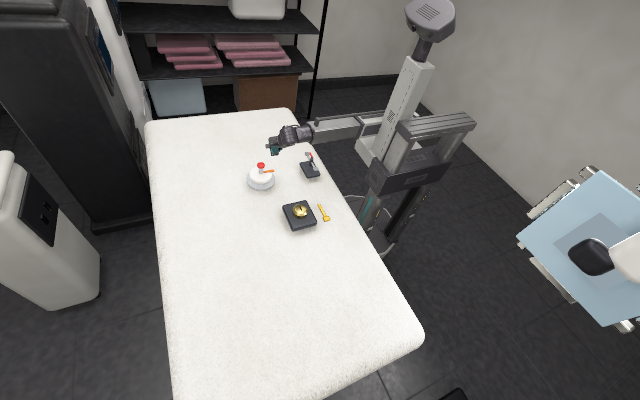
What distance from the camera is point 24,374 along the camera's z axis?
154.4cm

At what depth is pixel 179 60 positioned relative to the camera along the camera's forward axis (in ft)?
8.23

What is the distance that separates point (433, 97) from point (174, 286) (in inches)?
160.68

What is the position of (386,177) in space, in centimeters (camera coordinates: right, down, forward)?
(34.1, -11.5, 143.9)

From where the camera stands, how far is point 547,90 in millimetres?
2780

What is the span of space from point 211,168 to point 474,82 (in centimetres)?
335.9

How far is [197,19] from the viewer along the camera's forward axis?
248.4cm

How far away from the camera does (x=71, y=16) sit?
1.25 meters

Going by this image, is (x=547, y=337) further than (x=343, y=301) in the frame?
Yes

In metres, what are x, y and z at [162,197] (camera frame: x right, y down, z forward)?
(-0.793, -0.013, 1.413)

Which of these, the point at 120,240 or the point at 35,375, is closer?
the point at 35,375

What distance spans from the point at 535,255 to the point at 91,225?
2.68 metres

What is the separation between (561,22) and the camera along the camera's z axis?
2.57 metres

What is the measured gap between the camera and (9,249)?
1252 millimetres

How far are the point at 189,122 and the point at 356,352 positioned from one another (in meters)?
1.64

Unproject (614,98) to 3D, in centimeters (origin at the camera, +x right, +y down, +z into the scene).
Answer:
(248.0, -85.5, 236.5)

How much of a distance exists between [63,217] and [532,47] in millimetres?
4120

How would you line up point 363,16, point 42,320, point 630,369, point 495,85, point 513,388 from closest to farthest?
1. point 42,320
2. point 513,388
3. point 630,369
4. point 495,85
5. point 363,16

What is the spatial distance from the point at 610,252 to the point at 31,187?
2252 millimetres

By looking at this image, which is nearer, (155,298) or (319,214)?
(319,214)

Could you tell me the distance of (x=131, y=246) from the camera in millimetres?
2102

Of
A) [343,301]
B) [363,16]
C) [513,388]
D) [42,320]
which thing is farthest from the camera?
[363,16]

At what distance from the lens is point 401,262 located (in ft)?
7.87
